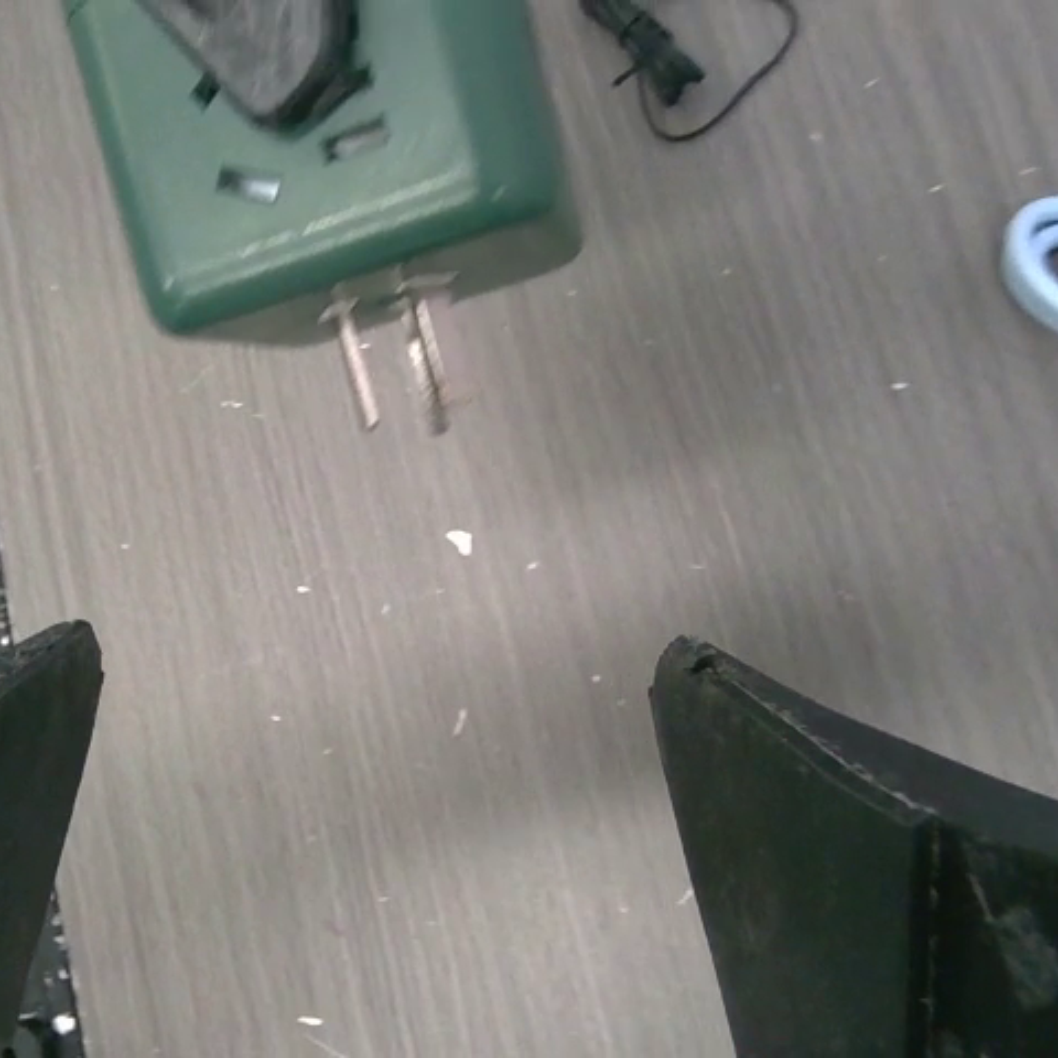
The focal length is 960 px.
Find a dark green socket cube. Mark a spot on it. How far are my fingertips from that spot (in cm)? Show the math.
Where the fingertips would meet: pixel (370, 656), depth ≈ 14.9 cm
Dark green socket cube: pixel (417, 188), depth ≈ 11.1 cm
Ahead = object depth − fingertip depth = 11.1 − 14.9 = -3.8 cm
Right of the fingertips ≈ 0.6 cm
Down from the fingertips ≈ -5.9 cm
Total distance = √(ahead² + right² + down²) = √((-3.8)² + 0.6² + (-5.9)²) = 7.0 cm
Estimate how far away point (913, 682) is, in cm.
30.6
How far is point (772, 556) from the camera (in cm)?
32.0
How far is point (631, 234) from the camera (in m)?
0.340
